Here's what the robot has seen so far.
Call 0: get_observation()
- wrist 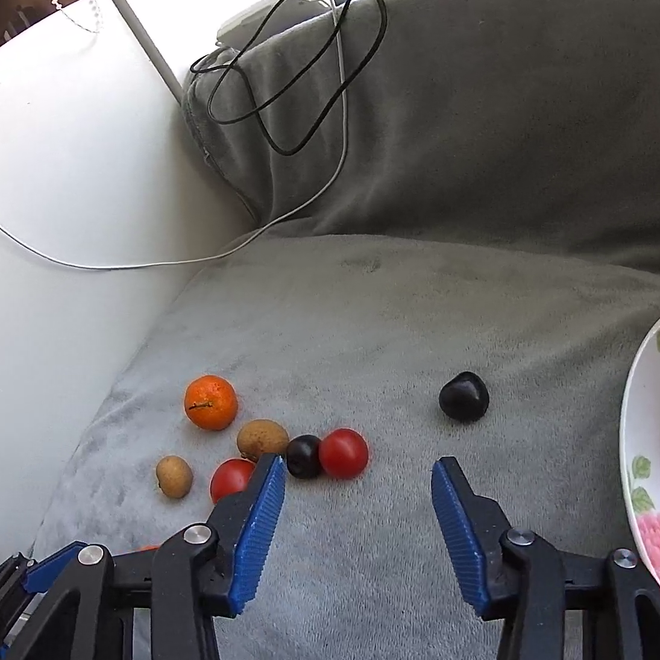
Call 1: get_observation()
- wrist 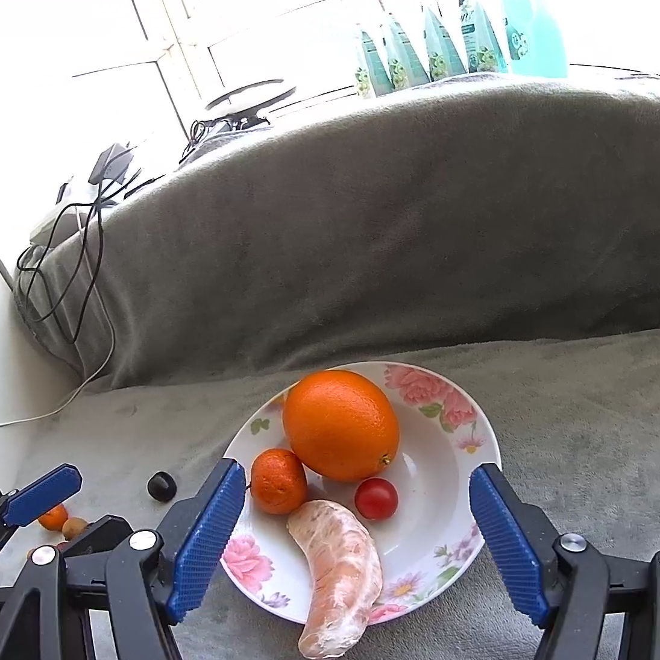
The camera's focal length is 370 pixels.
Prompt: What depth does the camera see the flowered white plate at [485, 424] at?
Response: 20.2cm

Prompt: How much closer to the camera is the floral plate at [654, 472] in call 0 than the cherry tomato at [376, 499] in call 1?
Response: 8.9cm

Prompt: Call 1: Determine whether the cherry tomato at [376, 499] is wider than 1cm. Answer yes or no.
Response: Yes

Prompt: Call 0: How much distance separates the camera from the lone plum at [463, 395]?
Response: 17.4cm

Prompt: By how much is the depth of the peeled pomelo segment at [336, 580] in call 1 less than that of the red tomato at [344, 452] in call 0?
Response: 3.2cm

